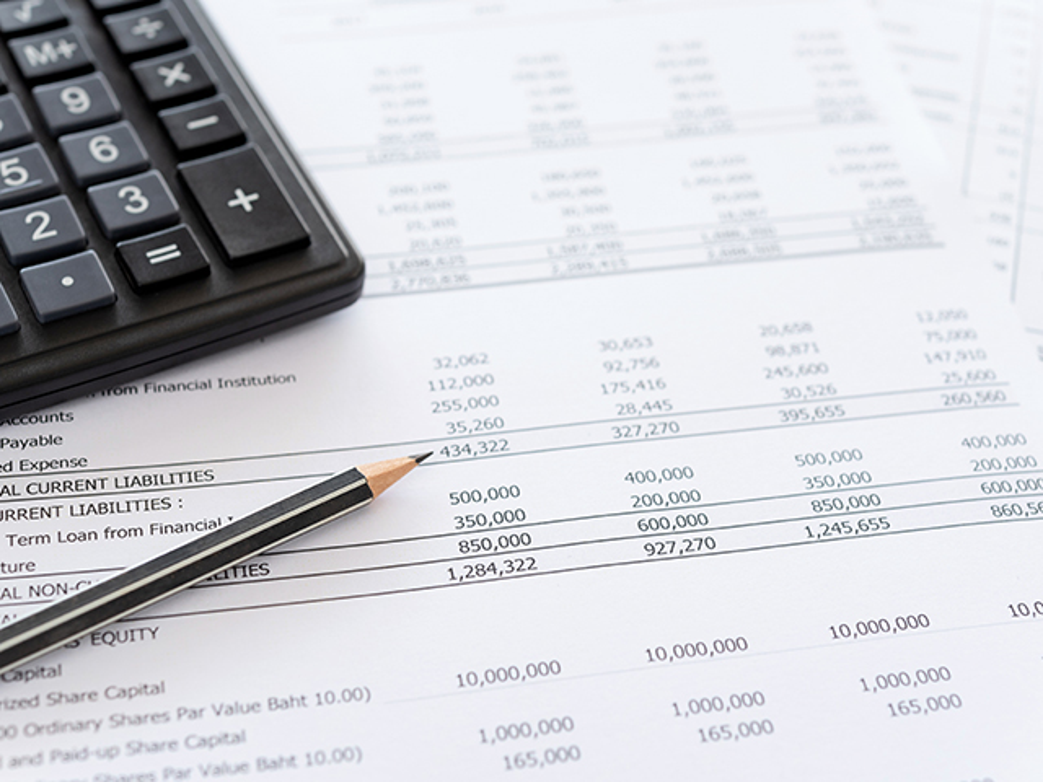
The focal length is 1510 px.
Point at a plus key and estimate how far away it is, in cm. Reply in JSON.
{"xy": [243, 204], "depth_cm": 27.2}
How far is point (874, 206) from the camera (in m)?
0.31
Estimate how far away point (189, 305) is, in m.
0.26
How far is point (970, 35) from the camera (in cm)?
35.8
